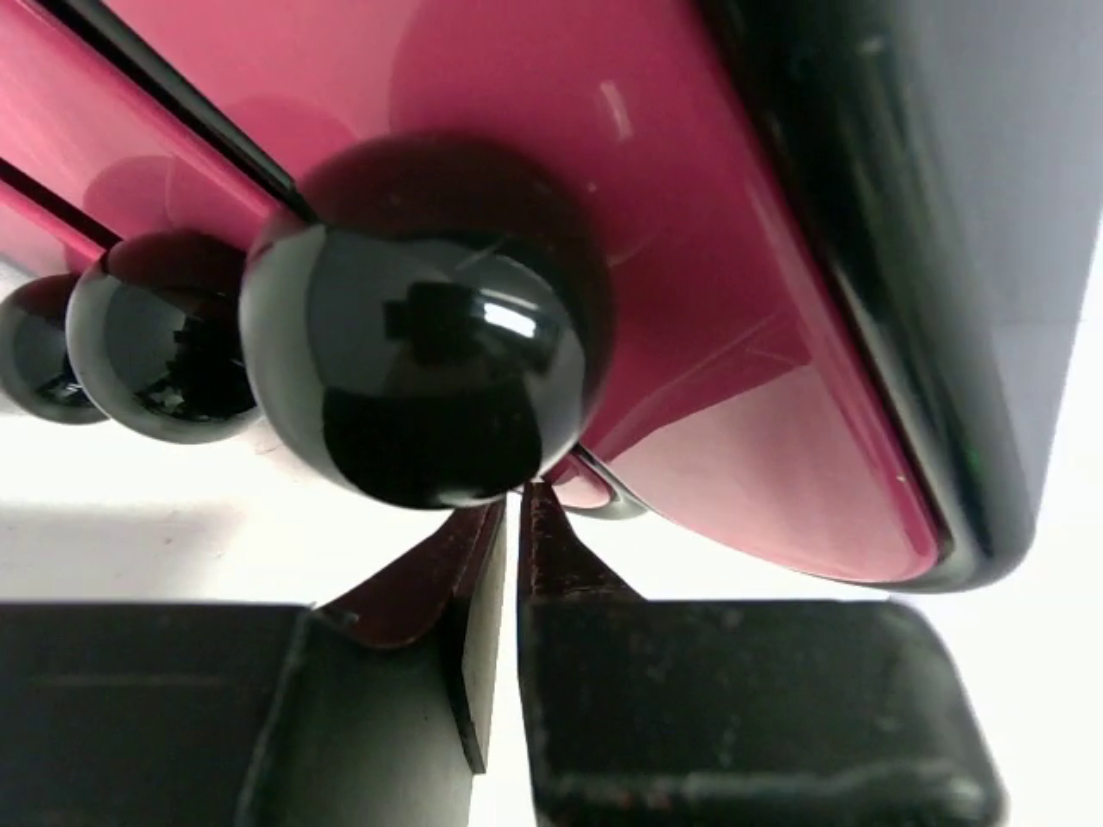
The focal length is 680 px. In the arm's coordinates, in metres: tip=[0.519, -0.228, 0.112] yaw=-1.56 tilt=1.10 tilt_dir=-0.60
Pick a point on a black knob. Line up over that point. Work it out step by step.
Black knob: pixel (426, 326)
Spot straight below the gripper: (514, 495)
Gap right in the image ≈ -0.070 m
Gap up in the image ≈ 0.031 m
Image right, in the arm's axes = (cos(yaw), sin(yaw)) = (cos(-1.56), sin(-1.56)) = (0.011, -1.000)
Image up, in the arm's axes = (-sin(yaw), cos(yaw)) = (1.000, 0.011)
Move = gap right × image right + gap up × image up = -0.070 × (0.011, -1.000) + 0.031 × (1.000, 0.011) = (0.030, 0.070) m
Target = tip + move = (0.519, -0.228) + (0.030, 0.070) = (0.549, -0.158) m
Length of the move = √(0.030² + 0.070²) = 0.076 m
Lined up to begin with (within 0.02 m)? 0.076 ≥ 0.02, so no
